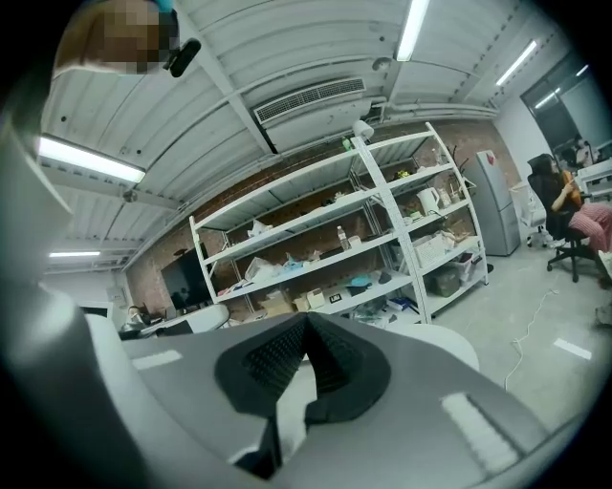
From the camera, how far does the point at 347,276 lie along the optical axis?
70.23 inches

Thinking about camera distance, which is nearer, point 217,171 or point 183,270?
point 183,270

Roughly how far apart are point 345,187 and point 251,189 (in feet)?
4.438

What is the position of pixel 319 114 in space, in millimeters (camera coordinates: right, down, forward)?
(128, -1470, 1322)

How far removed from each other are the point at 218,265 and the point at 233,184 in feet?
4.247

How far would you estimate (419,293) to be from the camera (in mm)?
1081

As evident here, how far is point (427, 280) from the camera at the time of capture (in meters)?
1.265

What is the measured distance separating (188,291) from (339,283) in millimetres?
2110

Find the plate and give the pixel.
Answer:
(453, 340)

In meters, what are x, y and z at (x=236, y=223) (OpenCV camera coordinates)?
(-1.000, -0.269, 1.885)

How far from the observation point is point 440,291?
112.1 centimetres

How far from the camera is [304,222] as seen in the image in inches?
48.08

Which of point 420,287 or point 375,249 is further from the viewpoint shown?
point 375,249

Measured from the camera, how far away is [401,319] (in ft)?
3.769

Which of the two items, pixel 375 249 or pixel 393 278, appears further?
pixel 375 249

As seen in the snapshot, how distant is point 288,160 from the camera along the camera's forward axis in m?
1.924

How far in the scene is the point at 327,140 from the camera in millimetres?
1741

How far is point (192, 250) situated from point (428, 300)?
284.8cm
